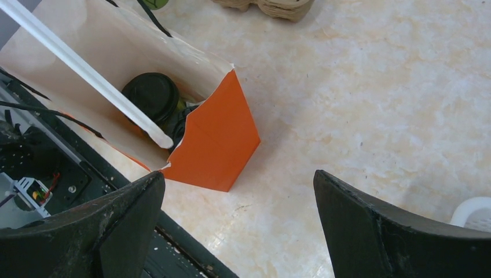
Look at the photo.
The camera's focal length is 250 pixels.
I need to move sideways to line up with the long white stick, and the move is 143 mm left.
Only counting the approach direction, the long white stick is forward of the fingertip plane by 92 mm.
